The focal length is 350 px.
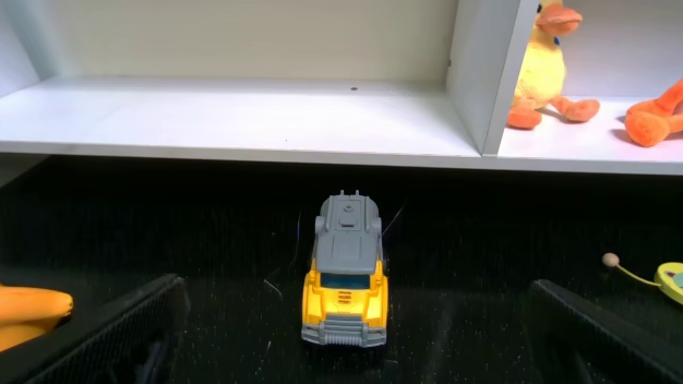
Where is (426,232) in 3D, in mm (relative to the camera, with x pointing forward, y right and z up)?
(360, 85, -41)

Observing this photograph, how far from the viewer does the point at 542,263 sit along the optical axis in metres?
0.325

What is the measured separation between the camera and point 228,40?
0.440 metres

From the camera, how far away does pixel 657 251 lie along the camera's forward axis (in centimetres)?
34.2

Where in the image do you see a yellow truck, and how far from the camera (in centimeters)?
(344, 274), 23.0 centimeters

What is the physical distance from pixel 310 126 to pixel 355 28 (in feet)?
0.553

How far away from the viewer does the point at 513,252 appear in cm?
33.8

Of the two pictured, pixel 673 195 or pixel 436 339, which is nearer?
pixel 436 339

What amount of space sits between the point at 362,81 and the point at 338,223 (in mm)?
261

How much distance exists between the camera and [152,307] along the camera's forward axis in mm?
82

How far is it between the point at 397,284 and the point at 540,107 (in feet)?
0.700

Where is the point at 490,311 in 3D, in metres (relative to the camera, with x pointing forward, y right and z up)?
(0.278, 0.117, -0.094)

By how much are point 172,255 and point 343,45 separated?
1.019ft

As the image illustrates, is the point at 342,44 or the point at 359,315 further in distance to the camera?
the point at 342,44

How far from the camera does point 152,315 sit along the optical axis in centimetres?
8.2

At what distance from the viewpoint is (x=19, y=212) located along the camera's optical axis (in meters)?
0.380

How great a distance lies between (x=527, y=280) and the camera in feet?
1.005

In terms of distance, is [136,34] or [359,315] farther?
[136,34]
